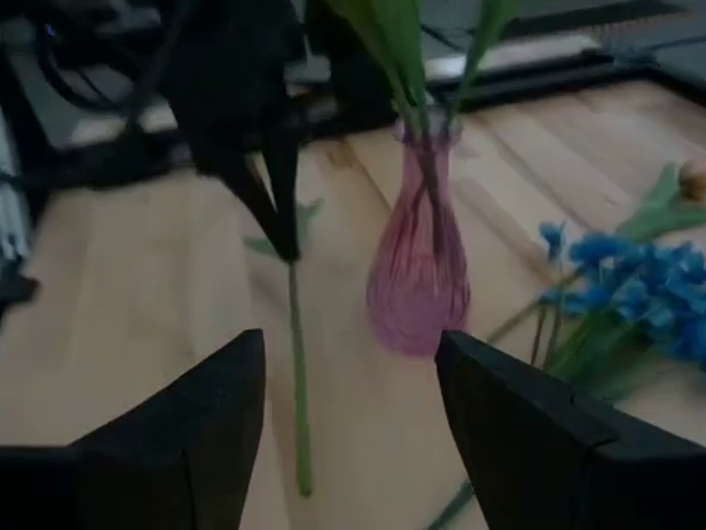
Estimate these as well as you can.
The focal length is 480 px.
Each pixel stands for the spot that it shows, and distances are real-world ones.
straight-line distance the spot at pixel <330, 273> to the spot at pixel <446, 315>:
11 centimetres
the spot at pixel <606, 52> depth value:
65 centimetres
the spot at pixel <71, 155>–the spot at pixel <659, 329> distance:
57 centimetres
closer: the spot at pixel <659, 329> or the spot at pixel <330, 273>:
The spot at pixel <659, 329>
the spot at pixel <316, 389> observed depth:
30 centimetres
